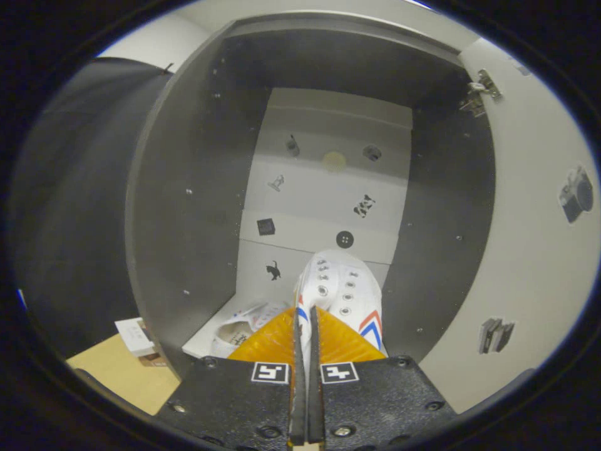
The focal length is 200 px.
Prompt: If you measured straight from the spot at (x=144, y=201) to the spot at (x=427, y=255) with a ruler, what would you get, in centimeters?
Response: I'd say 39.2 cm.

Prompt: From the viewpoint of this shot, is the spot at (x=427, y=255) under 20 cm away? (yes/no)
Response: No.

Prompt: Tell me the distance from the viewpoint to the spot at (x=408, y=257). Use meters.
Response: 0.350 m from the camera.

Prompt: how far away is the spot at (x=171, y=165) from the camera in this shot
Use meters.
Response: Roughly 0.199 m from the viewpoint.

